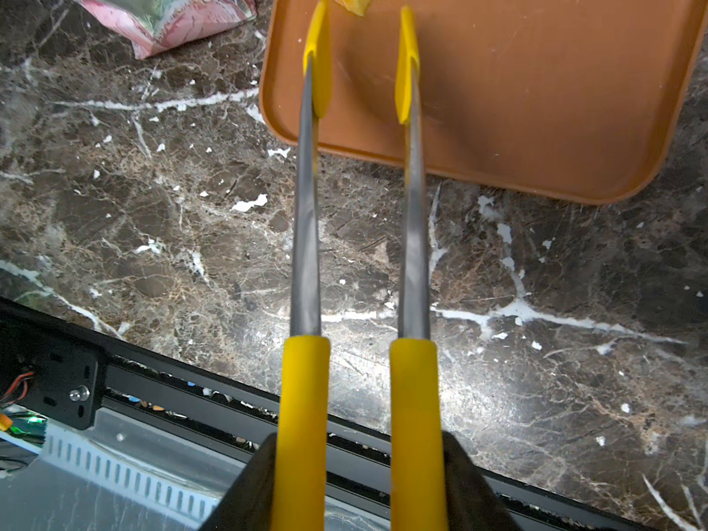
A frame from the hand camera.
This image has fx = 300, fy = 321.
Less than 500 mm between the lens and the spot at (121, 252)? yes
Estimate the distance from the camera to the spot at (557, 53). approximately 197 mm
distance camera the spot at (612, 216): approximately 197 mm
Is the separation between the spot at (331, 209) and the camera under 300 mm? yes
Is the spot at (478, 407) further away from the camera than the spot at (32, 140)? no
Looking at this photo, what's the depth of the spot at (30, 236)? approximately 284 mm
